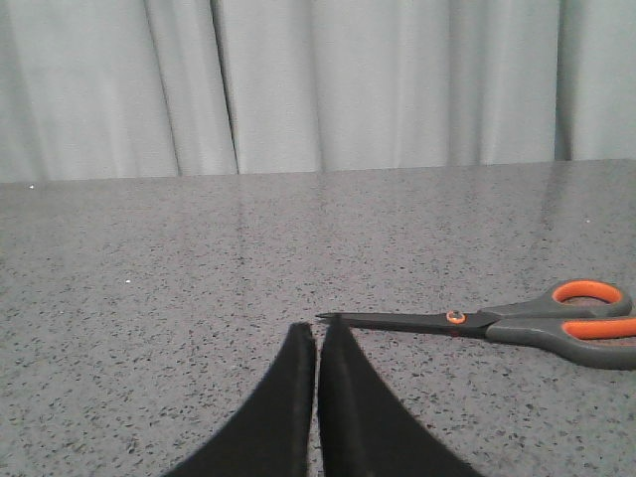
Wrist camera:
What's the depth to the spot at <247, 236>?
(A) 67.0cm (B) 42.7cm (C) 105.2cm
(B) 42.7cm
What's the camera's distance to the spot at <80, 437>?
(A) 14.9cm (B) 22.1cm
(B) 22.1cm
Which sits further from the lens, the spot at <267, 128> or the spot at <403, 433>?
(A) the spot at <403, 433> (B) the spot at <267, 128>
(B) the spot at <267, 128>
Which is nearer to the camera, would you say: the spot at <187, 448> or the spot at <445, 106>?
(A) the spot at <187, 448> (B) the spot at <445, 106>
(A) the spot at <187, 448>
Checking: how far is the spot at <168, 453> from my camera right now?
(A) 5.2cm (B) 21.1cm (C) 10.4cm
(B) 21.1cm
